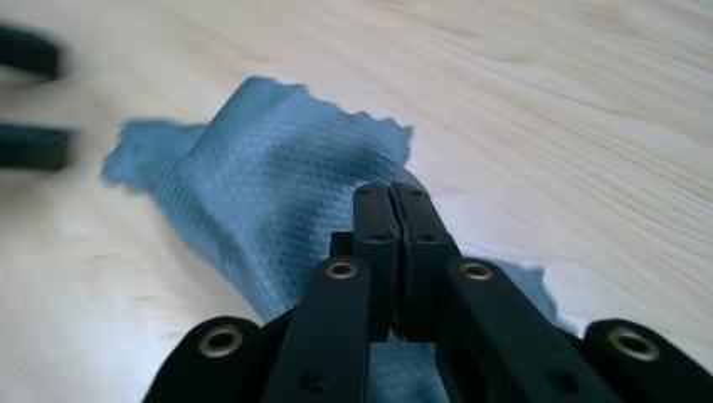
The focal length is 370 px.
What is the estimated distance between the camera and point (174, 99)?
0.650ft

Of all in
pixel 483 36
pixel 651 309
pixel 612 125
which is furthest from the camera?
pixel 483 36

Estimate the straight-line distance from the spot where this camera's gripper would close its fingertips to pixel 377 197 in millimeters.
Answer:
18

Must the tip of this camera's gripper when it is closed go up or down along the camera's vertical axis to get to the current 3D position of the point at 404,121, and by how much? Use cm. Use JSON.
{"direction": "up", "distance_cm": 4.8}

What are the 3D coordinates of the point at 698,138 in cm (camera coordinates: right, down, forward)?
(17.5, -3.2, 18.6)

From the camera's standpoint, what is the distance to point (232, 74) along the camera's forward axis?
20.6cm

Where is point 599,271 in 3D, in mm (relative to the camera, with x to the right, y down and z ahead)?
(104, 30, 156)

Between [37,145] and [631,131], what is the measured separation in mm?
284

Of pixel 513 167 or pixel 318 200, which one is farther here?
pixel 513 167

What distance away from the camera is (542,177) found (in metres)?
0.176

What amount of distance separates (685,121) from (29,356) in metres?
0.321

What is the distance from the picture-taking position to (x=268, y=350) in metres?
0.060

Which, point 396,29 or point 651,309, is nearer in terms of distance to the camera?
point 651,309

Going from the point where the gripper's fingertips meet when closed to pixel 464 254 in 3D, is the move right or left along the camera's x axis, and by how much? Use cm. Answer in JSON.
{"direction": "right", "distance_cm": 3.9}

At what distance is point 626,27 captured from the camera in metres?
0.221

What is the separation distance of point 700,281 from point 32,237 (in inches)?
11.50

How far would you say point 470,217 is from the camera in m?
0.167

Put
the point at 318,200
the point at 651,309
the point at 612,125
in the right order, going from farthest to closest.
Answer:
the point at 612,125
the point at 651,309
the point at 318,200

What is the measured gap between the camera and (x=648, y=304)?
0.491ft

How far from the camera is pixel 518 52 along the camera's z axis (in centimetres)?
21.2

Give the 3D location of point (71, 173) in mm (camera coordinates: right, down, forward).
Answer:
(-140, -13, 178)

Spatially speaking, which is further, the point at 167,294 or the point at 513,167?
the point at 513,167

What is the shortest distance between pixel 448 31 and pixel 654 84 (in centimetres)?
11.8

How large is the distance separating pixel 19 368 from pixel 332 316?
0.515 feet

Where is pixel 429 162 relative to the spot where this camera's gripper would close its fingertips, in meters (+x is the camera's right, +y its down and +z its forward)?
(0.027, -0.026, 0.068)

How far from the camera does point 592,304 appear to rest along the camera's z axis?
15.0cm

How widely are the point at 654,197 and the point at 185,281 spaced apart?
0.217m
